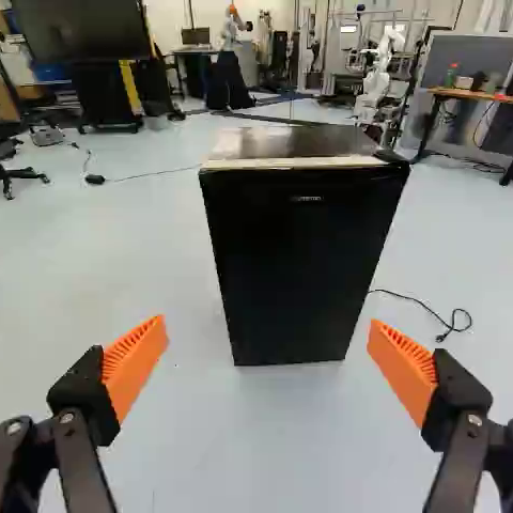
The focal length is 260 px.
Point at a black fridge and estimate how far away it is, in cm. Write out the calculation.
Location: (302, 258)
Endpoints: (213, 247), (385, 241)
Span in pixels = √((385 − 213)² + (247 − 241)²) = 172 px
True span ≈ 46.1 cm
Depth = focal length × true span / span in pixels = 260 × 46.1 / 172 = 69.7 cm
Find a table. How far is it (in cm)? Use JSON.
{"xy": [495, 98], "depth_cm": 227.1}
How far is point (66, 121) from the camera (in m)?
4.580
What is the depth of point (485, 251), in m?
1.694
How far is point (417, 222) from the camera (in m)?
1.985
